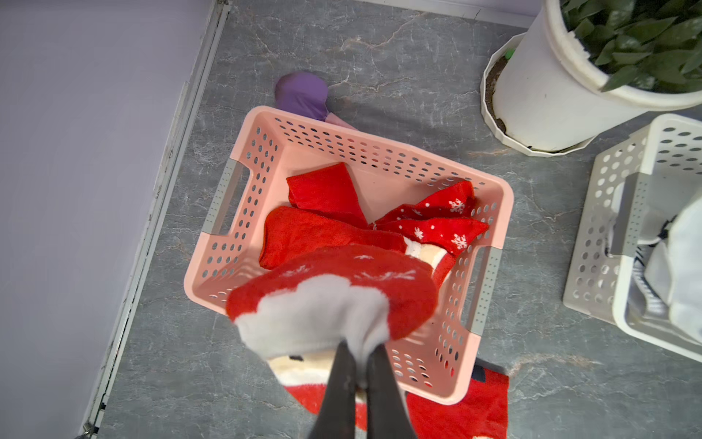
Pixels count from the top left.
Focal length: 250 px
Which one's nearer, the spot at pixel (540, 269) or the pink basket seen at (490, 197)? the pink basket seen at (490, 197)
How far does the spot at pixel (203, 98) lie from the point of view of this shot? about 0.381 meters
the spot at pixel (507, 23) or the spot at pixel (413, 217) nearer to camera the spot at pixel (413, 217)
